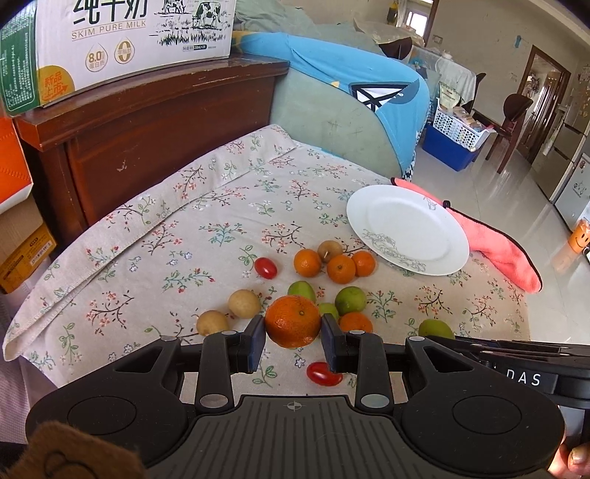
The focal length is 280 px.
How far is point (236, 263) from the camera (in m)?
0.308
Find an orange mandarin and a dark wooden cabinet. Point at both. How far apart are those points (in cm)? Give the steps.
Orange mandarin: pixel (293, 321), depth ≈ 14.1 cm
Dark wooden cabinet: pixel (148, 140), depth ≈ 29.7 cm
Difference in the image plane ≈ 26.3 cm
Depth difference = 29.7 - 14.1 = 15.6 cm
Straight-line distance = sqrt(difference in the image plane^2 + depth difference^2) = sqrt(26.3^2 + 15.6^2) = 30.6 cm
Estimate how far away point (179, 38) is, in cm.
28.3
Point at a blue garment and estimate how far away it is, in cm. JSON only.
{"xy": [350, 74], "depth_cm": 45.3}
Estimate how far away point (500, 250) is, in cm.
38.9
